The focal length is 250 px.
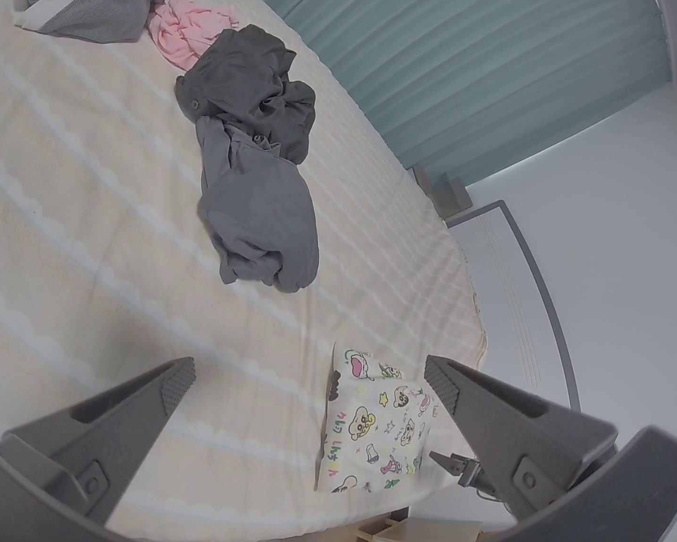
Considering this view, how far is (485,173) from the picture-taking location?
5.568 feet

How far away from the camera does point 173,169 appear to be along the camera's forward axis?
0.231 meters

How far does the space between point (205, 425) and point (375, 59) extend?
165.5cm

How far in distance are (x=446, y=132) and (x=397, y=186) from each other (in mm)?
874

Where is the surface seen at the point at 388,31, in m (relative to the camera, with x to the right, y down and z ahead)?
(0.313, -1.274, 0.956)

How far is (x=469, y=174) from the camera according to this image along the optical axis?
173.2 centimetres

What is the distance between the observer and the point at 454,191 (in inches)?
65.60

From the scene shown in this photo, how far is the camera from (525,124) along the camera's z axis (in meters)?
1.298

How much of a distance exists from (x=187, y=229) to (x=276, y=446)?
0.256 meters

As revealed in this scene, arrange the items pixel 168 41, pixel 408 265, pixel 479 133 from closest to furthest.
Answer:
pixel 168 41, pixel 408 265, pixel 479 133

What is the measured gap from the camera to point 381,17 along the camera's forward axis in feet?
2.936

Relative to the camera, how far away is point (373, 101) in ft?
4.322

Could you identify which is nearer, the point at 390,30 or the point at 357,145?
the point at 357,145

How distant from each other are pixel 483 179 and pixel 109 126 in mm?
2093

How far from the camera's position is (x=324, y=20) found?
0.917 m

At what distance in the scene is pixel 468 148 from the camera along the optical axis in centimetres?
154.0

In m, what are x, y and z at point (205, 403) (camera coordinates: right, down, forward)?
(-0.119, 0.126, 0.196)

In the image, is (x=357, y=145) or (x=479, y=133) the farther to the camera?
(x=479, y=133)

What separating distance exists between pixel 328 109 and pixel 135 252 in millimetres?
756

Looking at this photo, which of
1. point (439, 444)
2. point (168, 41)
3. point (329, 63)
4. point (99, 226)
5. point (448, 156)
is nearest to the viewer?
point (99, 226)

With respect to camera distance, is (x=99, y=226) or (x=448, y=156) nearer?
(x=99, y=226)

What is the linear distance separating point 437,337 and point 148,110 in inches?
34.57

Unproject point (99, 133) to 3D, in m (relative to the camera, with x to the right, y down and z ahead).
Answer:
(-0.248, -0.138, 0.159)
